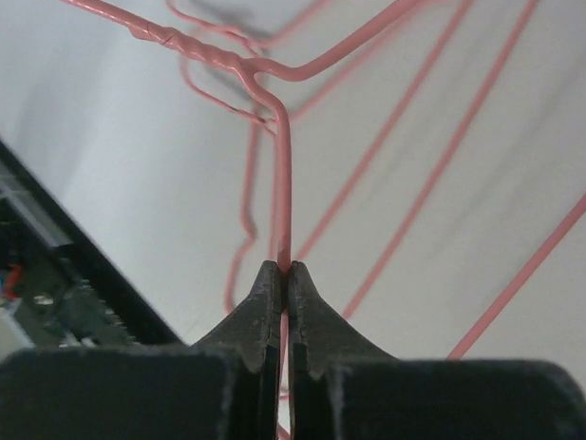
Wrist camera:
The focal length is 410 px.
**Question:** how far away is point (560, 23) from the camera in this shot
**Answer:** I'd estimate 24.6 cm.

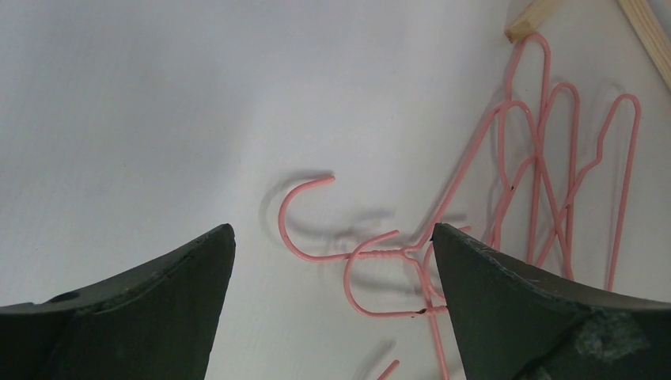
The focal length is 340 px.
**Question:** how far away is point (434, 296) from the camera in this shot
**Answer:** I'd estimate 25.9 cm.

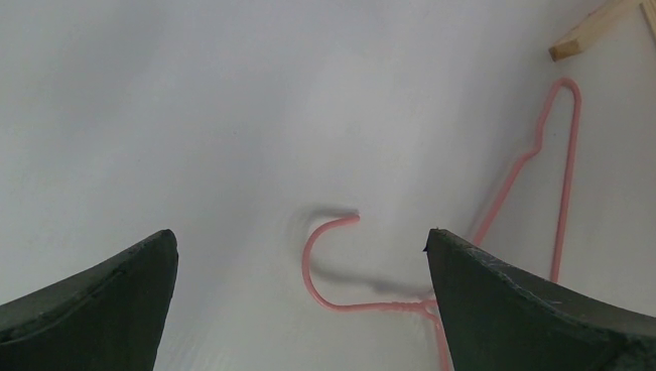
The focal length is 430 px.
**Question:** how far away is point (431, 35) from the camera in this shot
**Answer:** I'd estimate 29.9 cm.

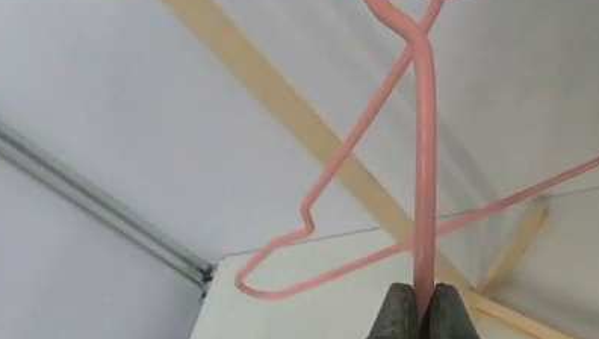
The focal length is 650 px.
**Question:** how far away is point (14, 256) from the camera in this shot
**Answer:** I'd estimate 91.8 cm.

